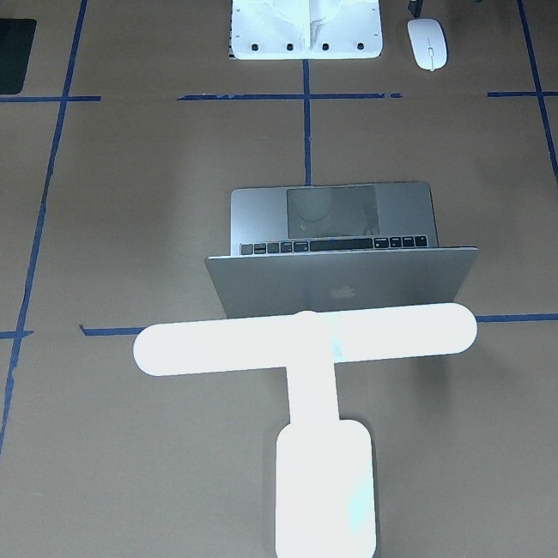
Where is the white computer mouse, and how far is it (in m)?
(427, 38), 1.027 m
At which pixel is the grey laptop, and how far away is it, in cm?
(306, 246), 87.3 cm
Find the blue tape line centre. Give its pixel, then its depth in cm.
(307, 133), 96.5 cm
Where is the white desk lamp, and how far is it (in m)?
(325, 492), 0.427 m
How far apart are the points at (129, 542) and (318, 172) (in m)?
0.568
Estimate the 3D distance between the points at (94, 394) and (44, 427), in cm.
7.1
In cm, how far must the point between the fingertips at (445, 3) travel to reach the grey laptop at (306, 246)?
38.1
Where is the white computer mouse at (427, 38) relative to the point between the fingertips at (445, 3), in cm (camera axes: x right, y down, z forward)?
1.1, -4.9, 25.8
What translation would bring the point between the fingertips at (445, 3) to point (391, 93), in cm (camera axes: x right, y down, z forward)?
-5.2, 5.1, 24.0
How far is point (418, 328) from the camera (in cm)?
48.3
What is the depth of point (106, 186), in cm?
91.1
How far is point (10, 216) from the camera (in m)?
0.882
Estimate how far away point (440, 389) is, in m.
0.809
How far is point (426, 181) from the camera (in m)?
0.937
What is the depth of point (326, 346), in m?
0.459
